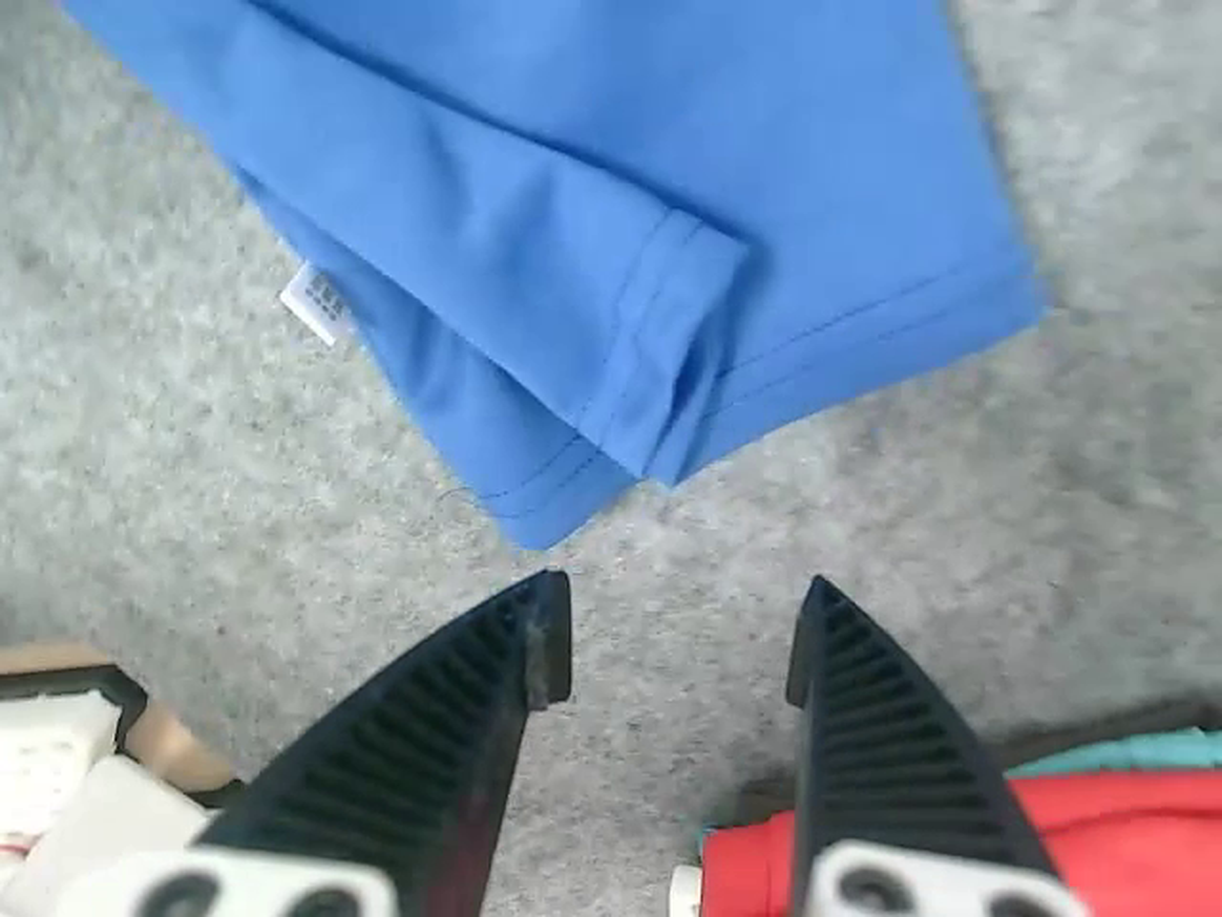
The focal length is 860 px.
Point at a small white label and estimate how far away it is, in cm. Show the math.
Pixel: (316, 302)
Edges: (293, 279), (348, 334)
Size in pixels = √((348 − 293)² + (334 − 279)²) = 78 px
True size ≈ 1.7 cm
Distance from the camera = focal length × true size / size in pixels = 860 × 1.7 / 78 = 18.7 cm
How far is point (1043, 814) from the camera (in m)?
0.220
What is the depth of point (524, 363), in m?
0.184
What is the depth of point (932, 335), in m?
0.196
